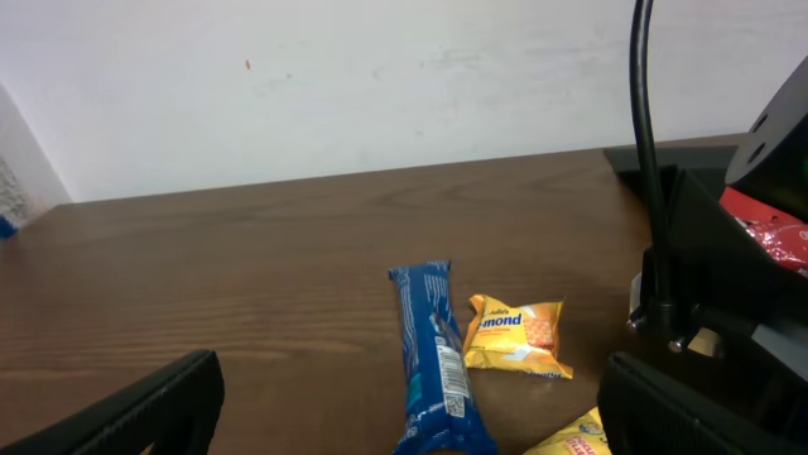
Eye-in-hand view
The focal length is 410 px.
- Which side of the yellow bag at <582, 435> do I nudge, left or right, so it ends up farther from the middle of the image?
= left
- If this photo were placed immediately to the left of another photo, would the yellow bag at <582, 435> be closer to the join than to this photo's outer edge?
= yes
